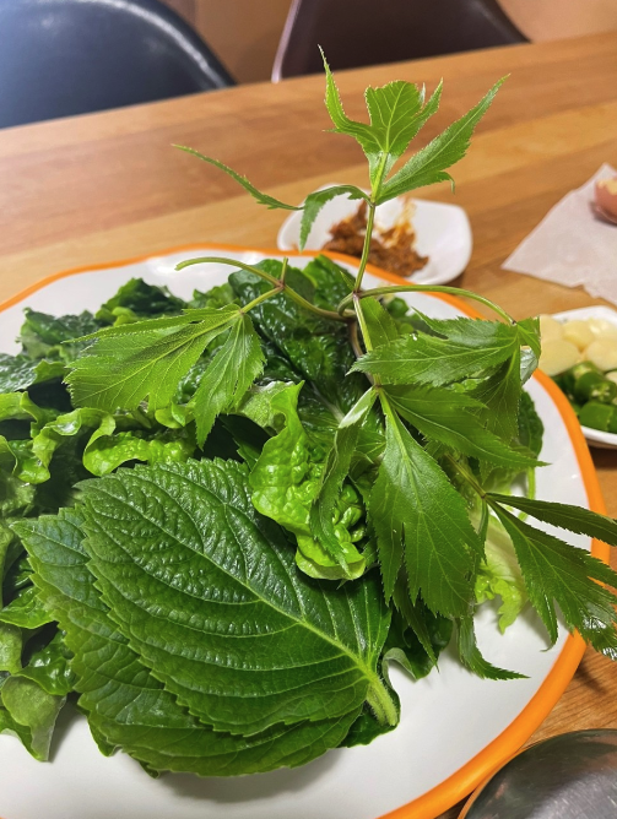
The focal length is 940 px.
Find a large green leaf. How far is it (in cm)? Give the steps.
Pixel: (135, 685)
Edges: (20, 531), (255, 771)
Size in pixels = √((255 − 20)² + (771 − 531)²) = 336 px
Physical size ≈ 9.5 cm
Distance = focal length × physical size ÷ size in pixels = 940 × 9.5 ÷ 336 = 26.6 cm
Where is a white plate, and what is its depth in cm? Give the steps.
Pixel: (426, 222)
Edges: (286, 220), (472, 244)
Size in pixels = √((472 − 286)² + (244 − 220)²) = 188 px
Physical size ≈ 10.8 cm
Distance = focal length × physical size ÷ size in pixels = 940 × 10.8 ÷ 188 = 54.0 cm
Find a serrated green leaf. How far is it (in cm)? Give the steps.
Pixel: (244, 574)
Edges: (87, 483), (387, 709)
Size in pixels = √((387 − 87)² + (709 − 483)²) = 376 px
Physical size ≈ 11.1 cm
Distance = focal length × physical size ÷ size in pixels = 940 × 11.1 ÷ 376 = 27.8 cm
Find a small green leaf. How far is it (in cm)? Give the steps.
Pixel: (144, 359)
Edges: (71, 396), (238, 313)
Size in pixels = √((238 − 71)² + (396 − 313)²) = 186 px
Physical size ≈ 5.5 cm
Distance = focal length × physical size ÷ size in pixels = 940 × 5.5 ÷ 186 = 27.8 cm
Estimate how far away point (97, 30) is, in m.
0.654
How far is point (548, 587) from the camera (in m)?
0.283
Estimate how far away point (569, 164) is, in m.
0.640
